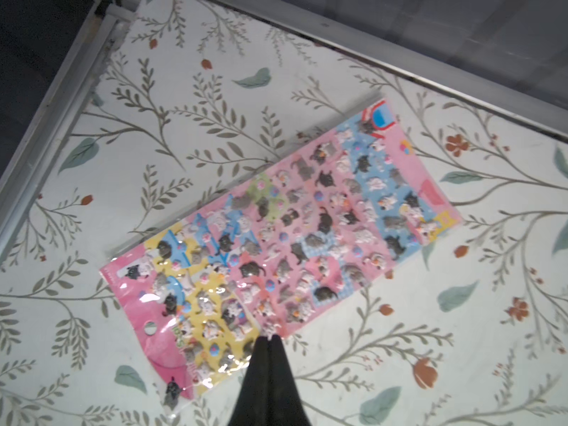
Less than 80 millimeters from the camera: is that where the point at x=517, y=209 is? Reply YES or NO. NO
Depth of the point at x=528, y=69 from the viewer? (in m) 0.198 meters
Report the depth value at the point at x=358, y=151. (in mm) 171 millimeters
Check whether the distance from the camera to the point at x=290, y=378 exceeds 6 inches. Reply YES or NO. NO
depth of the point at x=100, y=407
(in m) 0.138 meters
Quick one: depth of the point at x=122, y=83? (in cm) 16.5 centimeters
